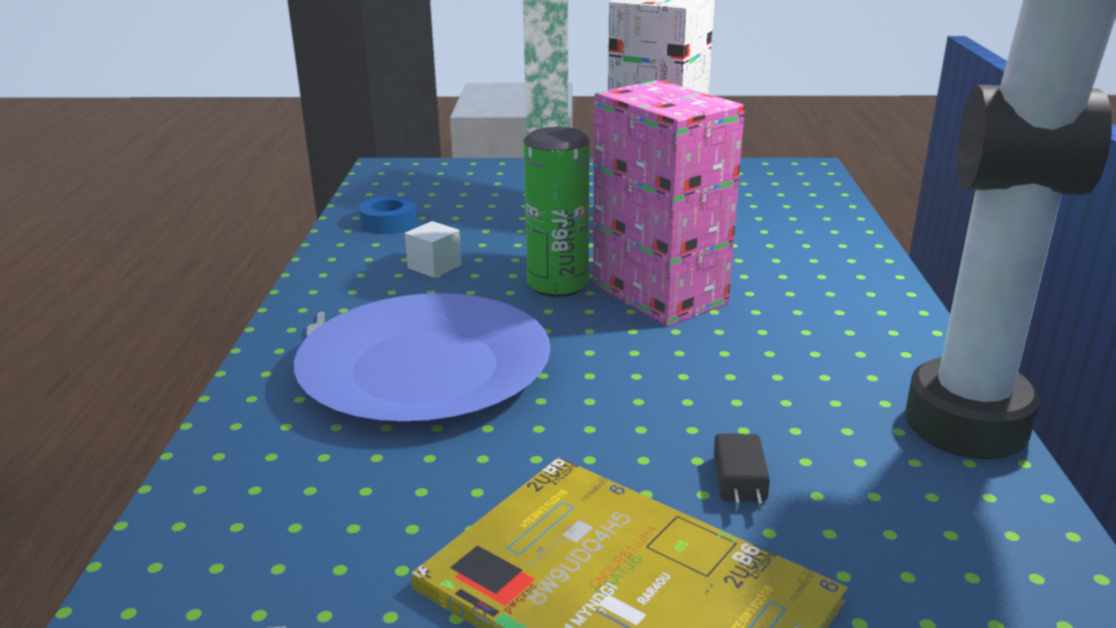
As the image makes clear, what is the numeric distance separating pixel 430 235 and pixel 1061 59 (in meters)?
0.514

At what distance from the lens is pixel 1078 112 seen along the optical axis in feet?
1.678

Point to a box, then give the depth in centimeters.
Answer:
(665, 198), 71.8 centimeters

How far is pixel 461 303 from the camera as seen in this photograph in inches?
30.28

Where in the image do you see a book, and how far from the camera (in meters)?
[615, 566], 0.506 meters

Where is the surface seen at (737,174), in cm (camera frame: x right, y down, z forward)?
(13.8, -10.7, 74.1)

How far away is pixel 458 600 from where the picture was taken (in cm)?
48.5

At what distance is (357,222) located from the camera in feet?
3.154

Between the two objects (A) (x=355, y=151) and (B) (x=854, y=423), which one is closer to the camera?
(B) (x=854, y=423)

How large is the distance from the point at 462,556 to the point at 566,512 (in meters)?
0.066

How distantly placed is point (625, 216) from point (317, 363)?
0.264 meters

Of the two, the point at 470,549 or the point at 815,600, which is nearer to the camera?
the point at 815,600

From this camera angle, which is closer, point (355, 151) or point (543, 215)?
point (543, 215)

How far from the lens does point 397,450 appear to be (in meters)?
0.617

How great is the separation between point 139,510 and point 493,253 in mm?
413

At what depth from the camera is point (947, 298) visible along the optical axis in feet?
3.500

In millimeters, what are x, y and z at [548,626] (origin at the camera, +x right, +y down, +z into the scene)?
(-4, 153, 469)

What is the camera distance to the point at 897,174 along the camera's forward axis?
150.39 inches

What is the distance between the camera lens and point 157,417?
2.326 metres
